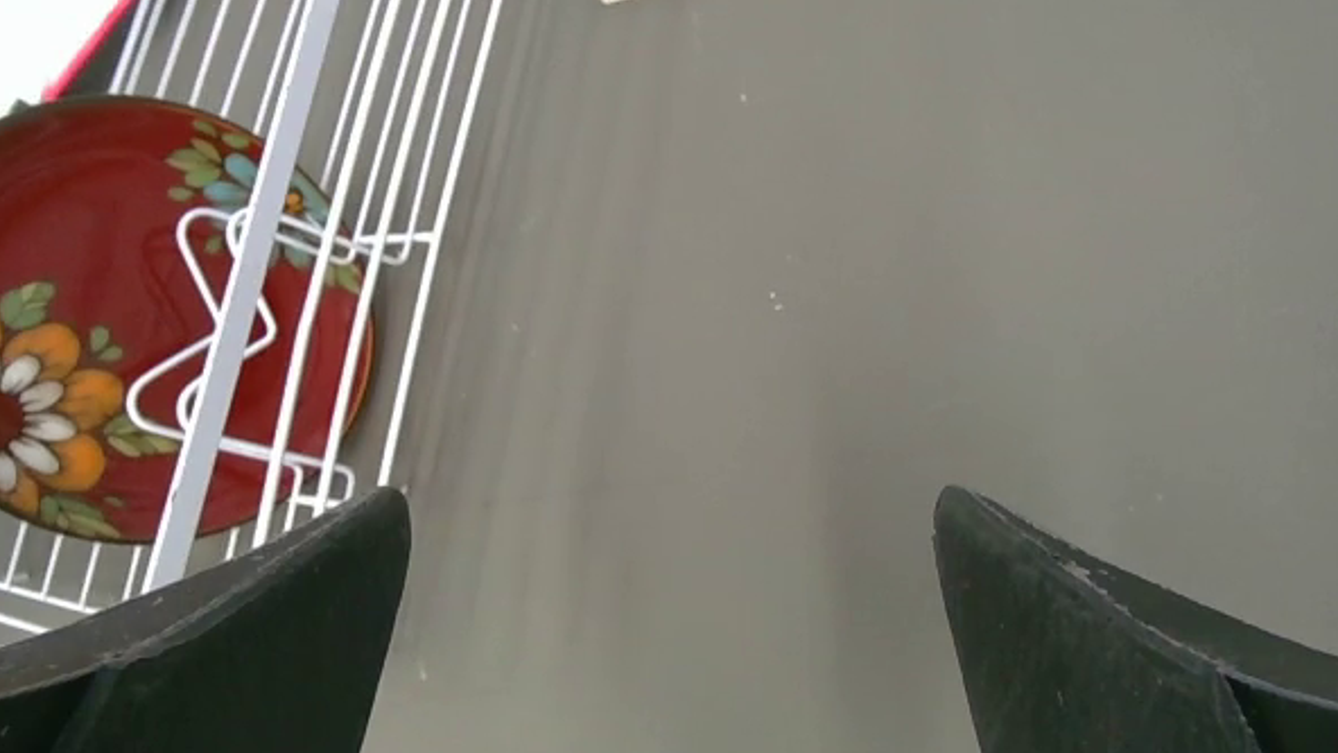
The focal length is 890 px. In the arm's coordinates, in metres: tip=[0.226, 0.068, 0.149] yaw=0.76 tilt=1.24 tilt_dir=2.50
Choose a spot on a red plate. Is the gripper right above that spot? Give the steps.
Red plate: at (82, 184)
Where the gripper would land: (870, 585)
Offset right in the picture ≈ -0.237 m
Offset up in the picture ≈ 0.133 m
Picture right, in the arm's axes = (cos(yaw), sin(yaw)) = (cos(0.76), sin(0.76)) = (0.725, 0.689)
Picture up, in the arm's axes = (-sin(yaw), cos(yaw)) = (-0.689, 0.725)
Move = offset right · picture right + offset up · picture up = -0.237 · (0.725, 0.689) + 0.133 · (-0.689, 0.725) = (-0.263, -0.067) m
Target = tip + move = (0.226, 0.068) + (-0.263, -0.067) = (-0.037, 0.001) m
Distance to move = √((-0.263)² + (-0.067)²) = 0.271 m
Lined up (within 0.02 m)? 0.271 ≥ 0.02, so no
